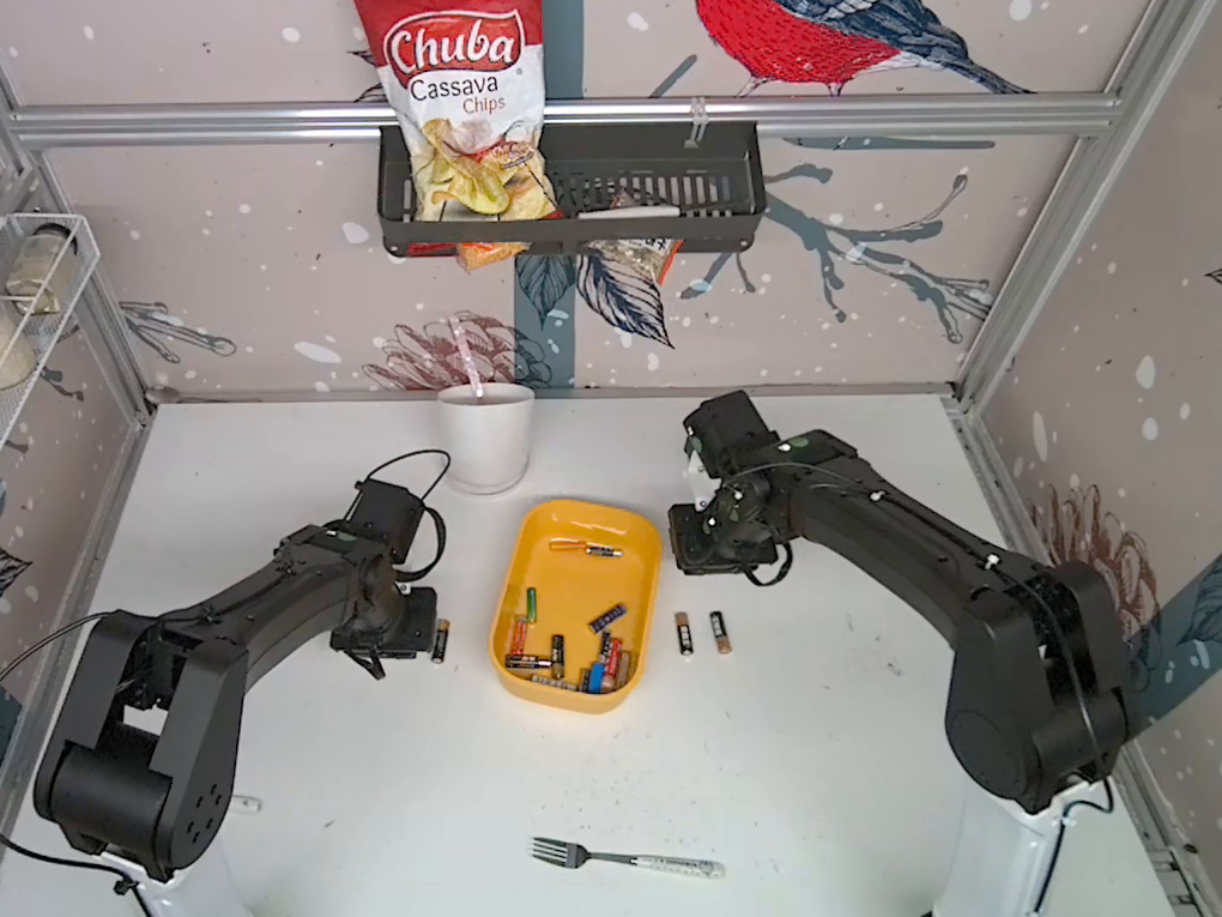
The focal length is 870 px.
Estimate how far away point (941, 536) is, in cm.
58.0
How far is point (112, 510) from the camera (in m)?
1.18
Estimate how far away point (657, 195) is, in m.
1.08
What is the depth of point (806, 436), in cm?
71.5
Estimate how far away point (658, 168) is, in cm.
97.2
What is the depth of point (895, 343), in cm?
124.9
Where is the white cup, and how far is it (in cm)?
(483, 432), 104.1 cm
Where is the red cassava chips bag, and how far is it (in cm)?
(469, 115), 86.0 cm
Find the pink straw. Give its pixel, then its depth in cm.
(460, 337), 109.4 cm
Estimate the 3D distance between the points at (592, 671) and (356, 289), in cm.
59.4
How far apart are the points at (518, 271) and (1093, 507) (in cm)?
75.5
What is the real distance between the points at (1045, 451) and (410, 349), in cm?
85.1
